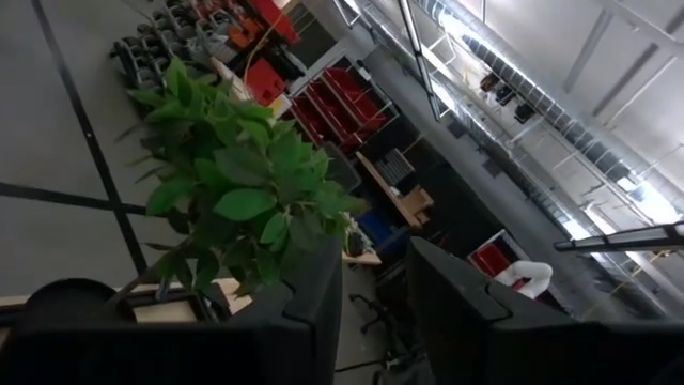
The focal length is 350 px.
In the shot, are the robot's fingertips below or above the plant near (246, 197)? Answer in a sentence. In the shot, the robot's fingertips are below the plant near (246, 197).
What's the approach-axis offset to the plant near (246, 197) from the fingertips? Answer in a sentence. Looking down the gripper's axis, the fingertips are behind the plant near (246, 197) by 14.8 cm.
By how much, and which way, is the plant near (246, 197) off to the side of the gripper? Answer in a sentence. Seen from the wrist camera, the plant near (246, 197) is offset from the fingertips by 8.4 cm to the left.
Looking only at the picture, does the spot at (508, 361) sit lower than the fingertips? Yes.
